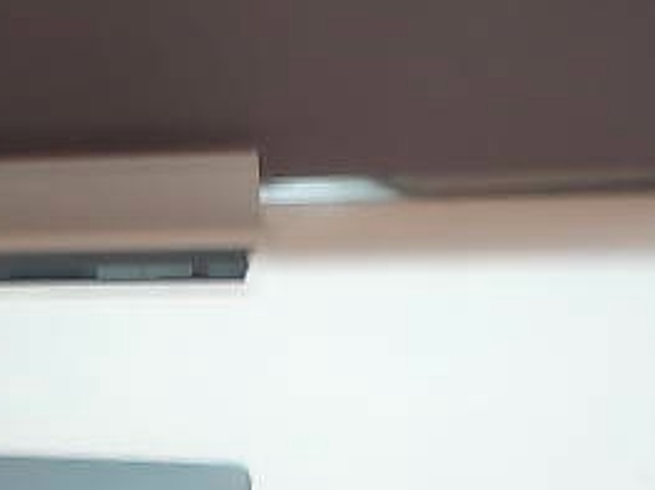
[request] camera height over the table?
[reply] About 11.8 in.
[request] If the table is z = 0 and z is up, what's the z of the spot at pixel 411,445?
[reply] About 0.0 in.
